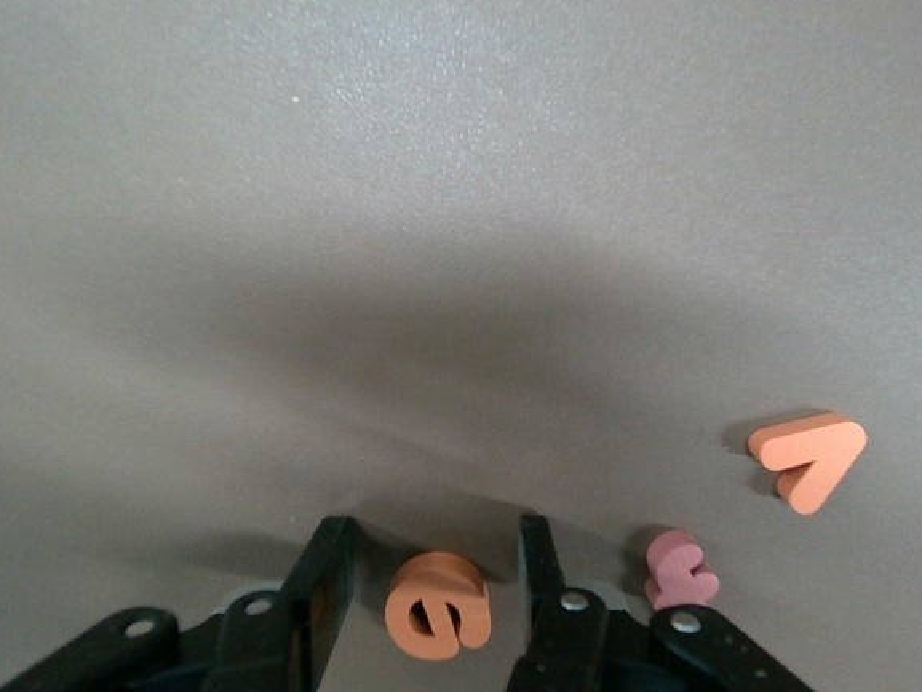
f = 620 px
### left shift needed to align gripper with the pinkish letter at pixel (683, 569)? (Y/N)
N

